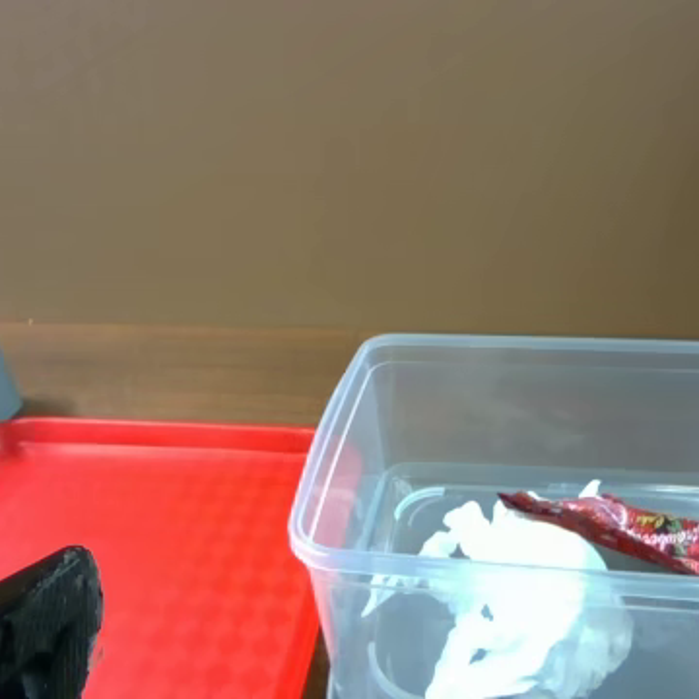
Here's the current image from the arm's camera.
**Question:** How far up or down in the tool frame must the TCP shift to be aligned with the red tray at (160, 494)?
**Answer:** 7.1 inches down.

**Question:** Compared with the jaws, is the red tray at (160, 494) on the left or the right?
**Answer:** Left.

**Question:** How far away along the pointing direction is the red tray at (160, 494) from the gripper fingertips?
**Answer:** 10.0 inches.

